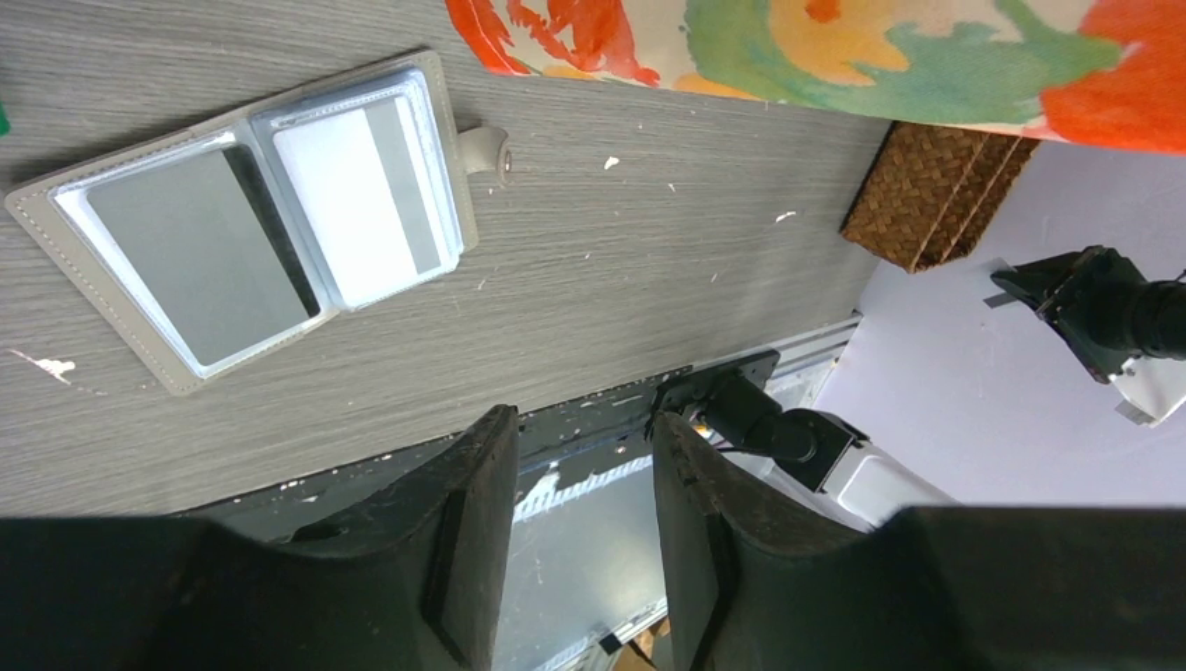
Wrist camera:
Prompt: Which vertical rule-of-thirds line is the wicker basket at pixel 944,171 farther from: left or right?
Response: left

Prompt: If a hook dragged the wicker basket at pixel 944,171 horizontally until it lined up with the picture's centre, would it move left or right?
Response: left

